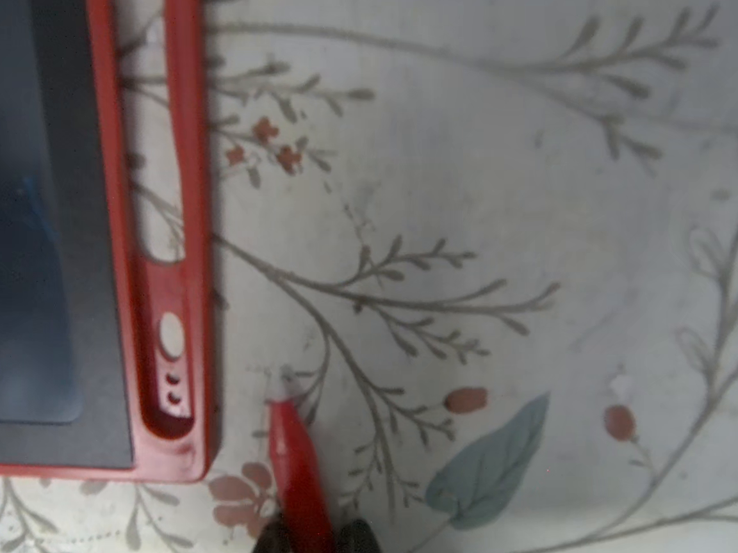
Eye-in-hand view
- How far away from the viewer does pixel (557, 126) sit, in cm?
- 7.6 centimetres
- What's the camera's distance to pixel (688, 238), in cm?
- 8.3 centimetres
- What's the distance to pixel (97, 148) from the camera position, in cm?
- 6.8 centimetres
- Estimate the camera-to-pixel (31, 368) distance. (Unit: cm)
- 7.5 centimetres
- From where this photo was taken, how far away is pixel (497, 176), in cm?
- 7.7 centimetres
